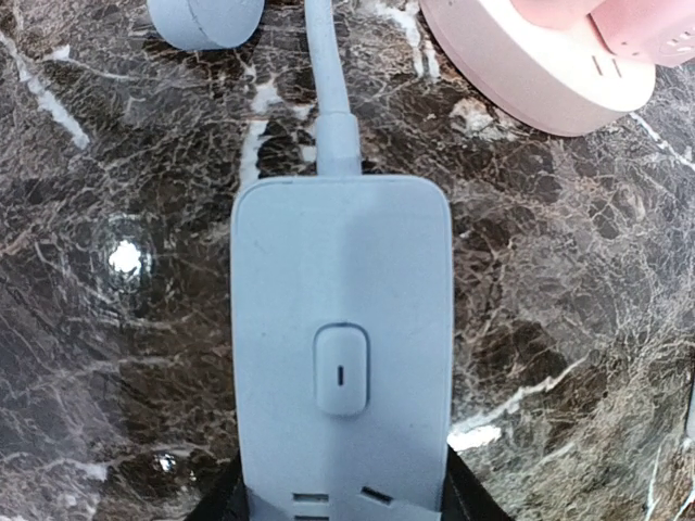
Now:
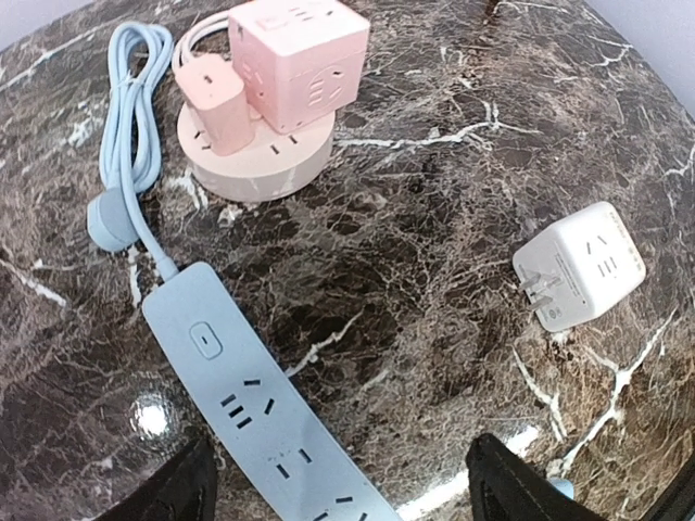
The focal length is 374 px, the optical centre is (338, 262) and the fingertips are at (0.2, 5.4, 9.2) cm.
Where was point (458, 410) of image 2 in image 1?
[598, 502]
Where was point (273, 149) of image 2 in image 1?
[594, 63]
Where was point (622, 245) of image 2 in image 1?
out of view
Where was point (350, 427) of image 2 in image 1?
[504, 506]
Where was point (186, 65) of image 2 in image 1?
out of view
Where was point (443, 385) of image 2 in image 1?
[603, 472]
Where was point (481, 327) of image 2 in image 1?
[655, 413]
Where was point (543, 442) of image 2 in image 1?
out of view
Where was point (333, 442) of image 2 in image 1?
out of view
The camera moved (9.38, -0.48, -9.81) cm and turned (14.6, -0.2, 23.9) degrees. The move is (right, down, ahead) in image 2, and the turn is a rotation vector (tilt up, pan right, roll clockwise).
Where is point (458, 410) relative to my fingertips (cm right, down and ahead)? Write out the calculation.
In image 1: (598, 502)
Lens distortion: too large to triangulate
Estimated depth ≈ 19.1 cm
Right of the camera ≈ 6.8 cm
Down from the camera ≈ 8.3 cm
Offset = (right, down, depth) - fingertips = (6.8, 8.3, 19.1) - (0.2, 5.4, 9.2) = (6.6, 2.9, 9.9) cm
Would the fingertips close on that exact spot? no
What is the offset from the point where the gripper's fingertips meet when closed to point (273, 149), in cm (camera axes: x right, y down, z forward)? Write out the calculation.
In image 1: (594, 63)
Lens distortion: too large to triangulate
Estimated depth ≈ 20.6 cm
Right of the camera ≈ -3.8 cm
Down from the camera ≈ -6.5 cm
Offset = (right, down, depth) - fingertips = (-3.8, -6.5, 20.6) - (0.2, 5.4, 9.2) = (-4.0, -11.9, 11.4) cm
Would the fingertips close on that exact spot? no
